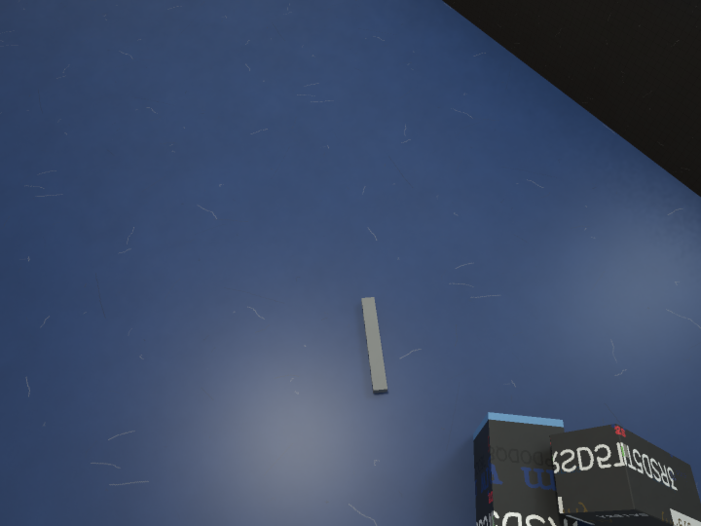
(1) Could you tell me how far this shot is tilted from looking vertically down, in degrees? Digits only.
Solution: 35
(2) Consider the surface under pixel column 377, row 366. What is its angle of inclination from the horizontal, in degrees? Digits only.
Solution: 0
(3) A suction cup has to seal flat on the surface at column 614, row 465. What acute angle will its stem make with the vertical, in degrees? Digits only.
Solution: 50
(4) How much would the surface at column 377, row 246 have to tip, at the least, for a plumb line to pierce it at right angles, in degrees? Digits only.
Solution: 0
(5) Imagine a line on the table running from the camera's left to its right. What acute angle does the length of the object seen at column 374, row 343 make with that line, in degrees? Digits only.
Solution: 84
